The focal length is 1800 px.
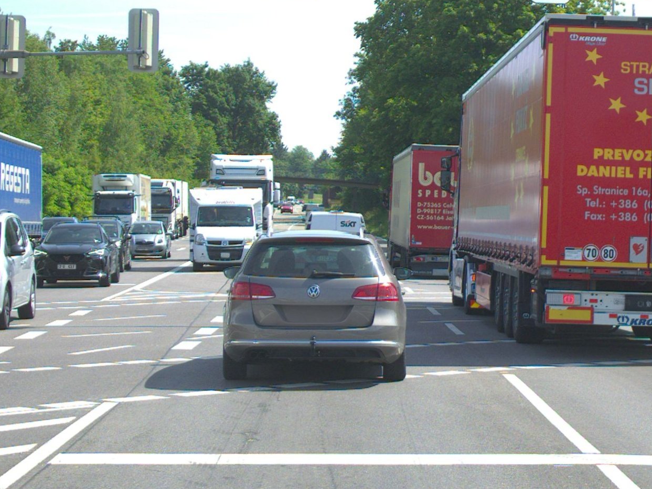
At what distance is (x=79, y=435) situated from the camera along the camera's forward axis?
12944mm

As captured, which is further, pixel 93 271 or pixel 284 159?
pixel 284 159

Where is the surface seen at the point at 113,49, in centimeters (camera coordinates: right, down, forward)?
(-453, -412, 3834)

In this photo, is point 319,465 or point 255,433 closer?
point 319,465

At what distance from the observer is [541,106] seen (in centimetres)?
2274

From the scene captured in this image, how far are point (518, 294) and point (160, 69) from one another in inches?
567

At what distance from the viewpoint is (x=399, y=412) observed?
1462 centimetres

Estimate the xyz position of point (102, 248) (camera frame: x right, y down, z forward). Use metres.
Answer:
(-5.28, 0.09, 42.67)

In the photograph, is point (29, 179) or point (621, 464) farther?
point (29, 179)

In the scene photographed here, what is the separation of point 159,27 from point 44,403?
23.8 meters

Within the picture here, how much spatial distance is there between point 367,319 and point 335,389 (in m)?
0.92

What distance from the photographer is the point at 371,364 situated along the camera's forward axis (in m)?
16.2

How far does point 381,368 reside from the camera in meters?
16.7

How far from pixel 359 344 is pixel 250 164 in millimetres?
52562

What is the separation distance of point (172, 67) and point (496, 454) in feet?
89.1

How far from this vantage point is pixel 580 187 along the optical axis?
20.3 metres

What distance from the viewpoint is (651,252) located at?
20.3 meters

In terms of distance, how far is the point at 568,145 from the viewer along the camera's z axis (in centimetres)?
2029

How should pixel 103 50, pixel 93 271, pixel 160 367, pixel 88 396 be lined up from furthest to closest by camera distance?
1. pixel 93 271
2. pixel 103 50
3. pixel 160 367
4. pixel 88 396

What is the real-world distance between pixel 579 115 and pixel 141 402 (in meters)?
7.28

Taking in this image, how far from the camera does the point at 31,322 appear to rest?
26.9 m

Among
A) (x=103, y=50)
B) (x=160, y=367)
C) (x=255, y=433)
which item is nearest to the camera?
(x=255, y=433)

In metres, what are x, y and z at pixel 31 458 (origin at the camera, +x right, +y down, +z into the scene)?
(-1.92, 1.38, 11.74)
